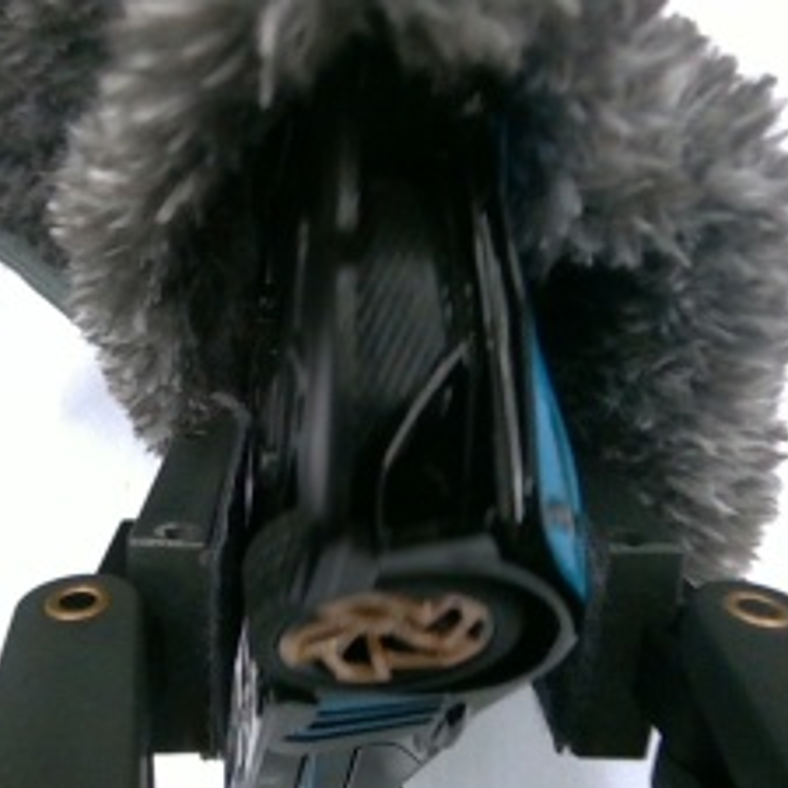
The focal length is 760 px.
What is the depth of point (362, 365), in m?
0.07
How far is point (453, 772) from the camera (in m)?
0.17
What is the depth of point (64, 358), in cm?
21.7
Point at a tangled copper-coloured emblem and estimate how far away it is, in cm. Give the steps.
Position in the image: (379, 635)
Opposite edges: (281, 637), (488, 637)
Size in pixels = 488 - 281 = 207 px
Actual size ≈ 2.0 cm
Distance = focal length * actual size / size in pixels = 760 * 2.0 / 207 = 7.3 cm
